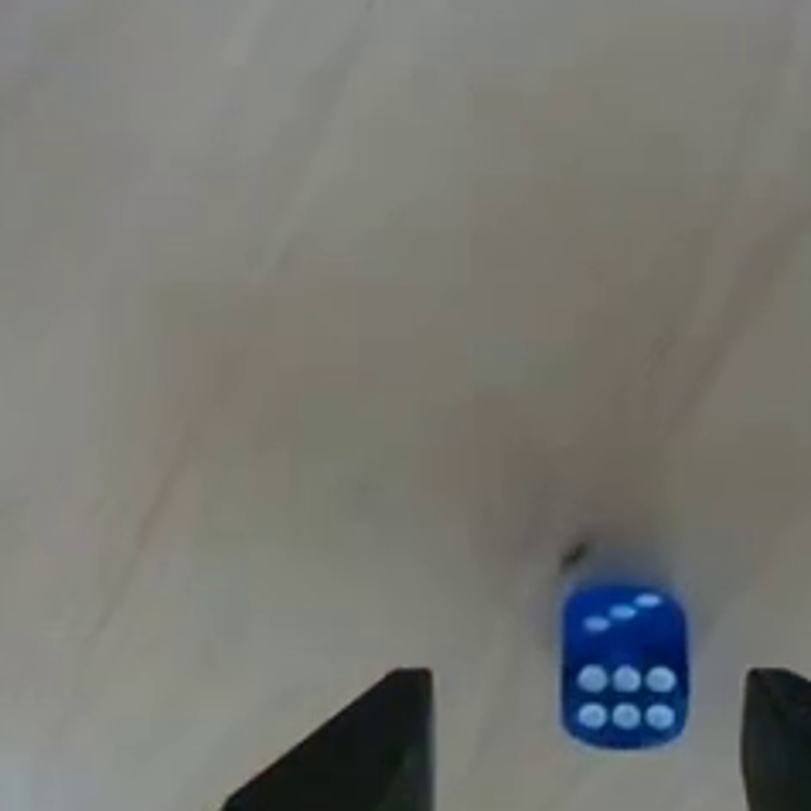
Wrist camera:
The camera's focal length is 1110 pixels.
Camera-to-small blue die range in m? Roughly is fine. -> 0.12 m
